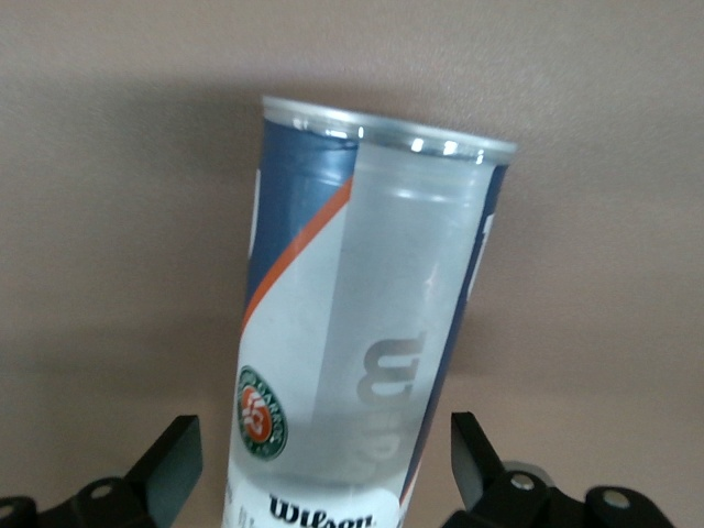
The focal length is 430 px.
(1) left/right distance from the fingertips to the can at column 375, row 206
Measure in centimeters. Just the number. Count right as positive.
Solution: 1.5
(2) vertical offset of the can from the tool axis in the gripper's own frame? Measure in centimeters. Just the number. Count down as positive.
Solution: -8.1
